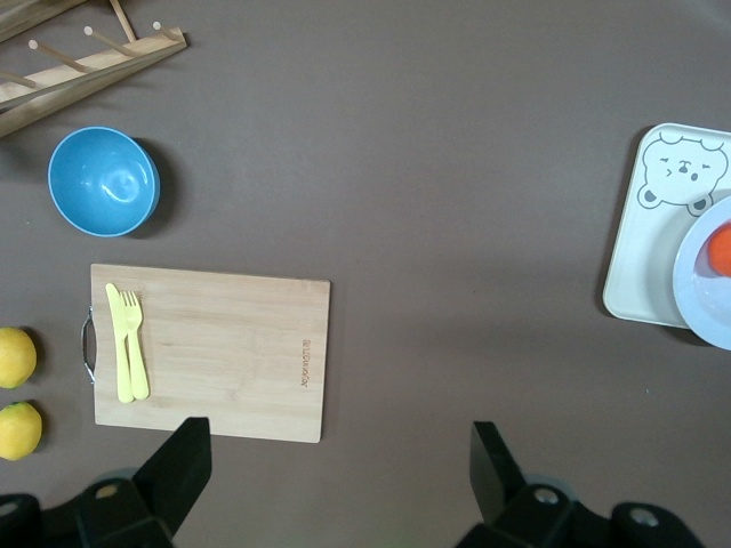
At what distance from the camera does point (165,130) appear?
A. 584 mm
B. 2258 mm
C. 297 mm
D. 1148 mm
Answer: A
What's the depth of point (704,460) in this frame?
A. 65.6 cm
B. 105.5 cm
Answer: A
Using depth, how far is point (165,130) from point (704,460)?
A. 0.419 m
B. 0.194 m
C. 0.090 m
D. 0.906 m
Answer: D
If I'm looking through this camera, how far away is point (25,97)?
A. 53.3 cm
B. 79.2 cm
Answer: A
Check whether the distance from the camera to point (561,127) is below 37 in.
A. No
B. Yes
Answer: B
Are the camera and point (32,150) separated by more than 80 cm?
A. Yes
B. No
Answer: B
